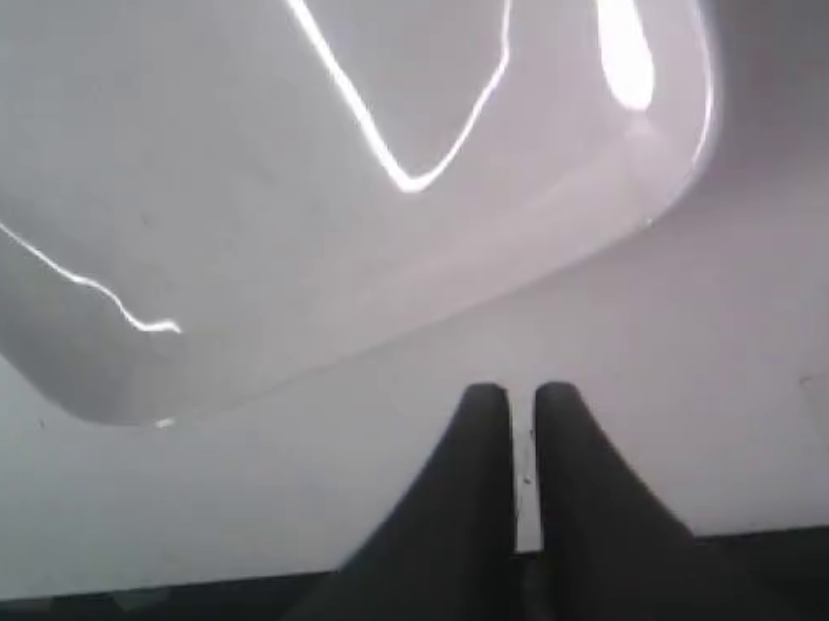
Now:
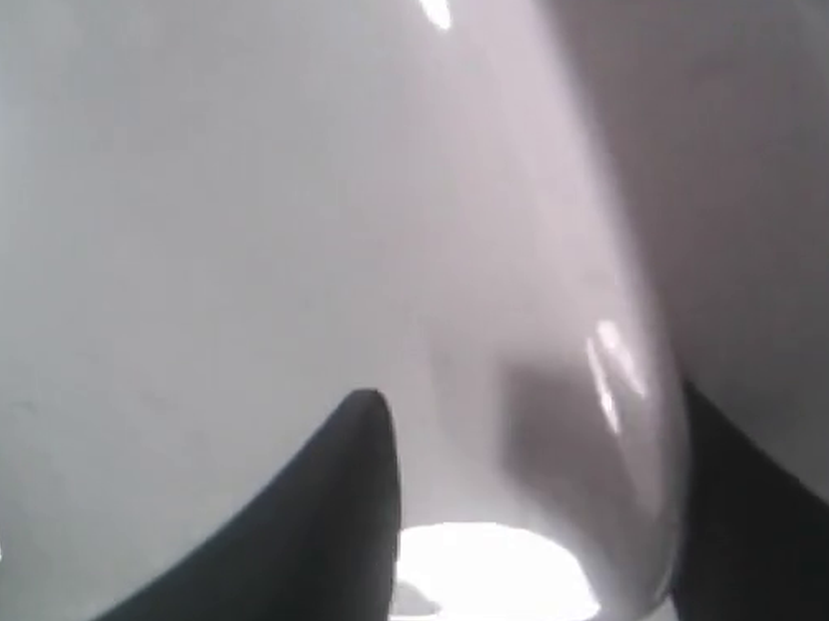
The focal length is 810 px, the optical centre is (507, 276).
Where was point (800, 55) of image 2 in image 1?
out of view
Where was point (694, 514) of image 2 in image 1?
on the gripper
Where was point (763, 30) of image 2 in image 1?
out of view
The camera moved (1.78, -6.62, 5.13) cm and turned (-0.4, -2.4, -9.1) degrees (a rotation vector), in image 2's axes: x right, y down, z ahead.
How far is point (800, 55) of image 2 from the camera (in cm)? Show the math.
Match in image 1: out of view, so can't triangulate
Depth ≈ 10.0 cm
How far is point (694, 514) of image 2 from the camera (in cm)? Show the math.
Match in image 1: it moves with the camera, so can't triangulate
Depth ≈ 9.1 cm
